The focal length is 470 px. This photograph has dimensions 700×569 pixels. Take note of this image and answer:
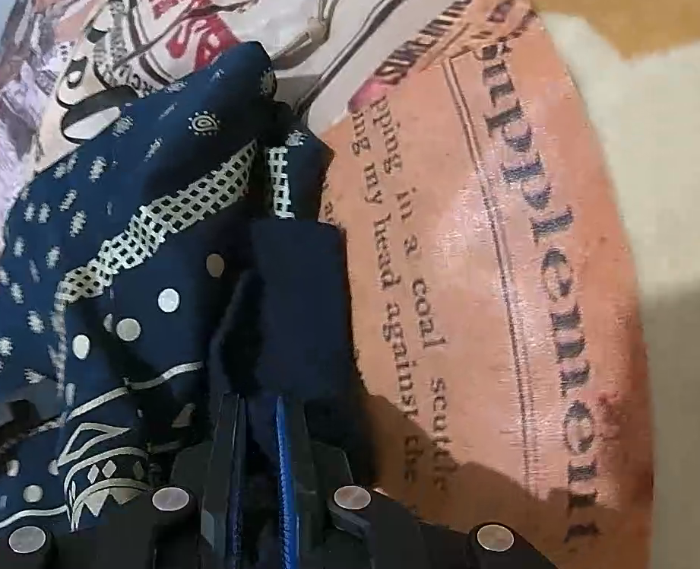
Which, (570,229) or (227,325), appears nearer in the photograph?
(570,229)

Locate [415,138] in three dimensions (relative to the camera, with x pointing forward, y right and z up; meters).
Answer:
(0.142, 0.022, 0.046)

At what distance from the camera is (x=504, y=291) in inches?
4.77

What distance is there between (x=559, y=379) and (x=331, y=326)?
0.07 m

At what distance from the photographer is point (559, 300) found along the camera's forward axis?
112 mm

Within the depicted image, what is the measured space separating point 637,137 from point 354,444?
0.12m

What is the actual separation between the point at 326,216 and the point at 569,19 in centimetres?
11.0

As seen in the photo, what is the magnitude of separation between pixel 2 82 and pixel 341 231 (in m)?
0.73

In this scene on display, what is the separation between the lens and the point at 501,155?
0.12 meters

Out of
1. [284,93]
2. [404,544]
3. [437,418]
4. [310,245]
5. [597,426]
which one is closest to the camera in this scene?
[404,544]

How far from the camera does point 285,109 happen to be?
0.18m

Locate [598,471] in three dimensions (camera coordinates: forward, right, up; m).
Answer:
(0.100, 0.065, -0.046)

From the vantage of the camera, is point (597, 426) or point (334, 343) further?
point (334, 343)

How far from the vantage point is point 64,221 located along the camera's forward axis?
0.17 m

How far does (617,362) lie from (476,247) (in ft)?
0.16

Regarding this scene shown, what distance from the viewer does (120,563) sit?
58mm

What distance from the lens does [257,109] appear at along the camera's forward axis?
0.551 feet

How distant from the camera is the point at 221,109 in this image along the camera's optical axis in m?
0.16

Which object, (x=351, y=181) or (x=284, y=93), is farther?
(x=284, y=93)

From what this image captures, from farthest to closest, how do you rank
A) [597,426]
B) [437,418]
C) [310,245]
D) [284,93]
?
[284,93] > [310,245] > [437,418] > [597,426]

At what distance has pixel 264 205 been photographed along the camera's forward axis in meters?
0.17

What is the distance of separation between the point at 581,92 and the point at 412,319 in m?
0.08

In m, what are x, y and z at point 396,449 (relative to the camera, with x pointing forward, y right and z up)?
(0.136, 0.015, -0.050)
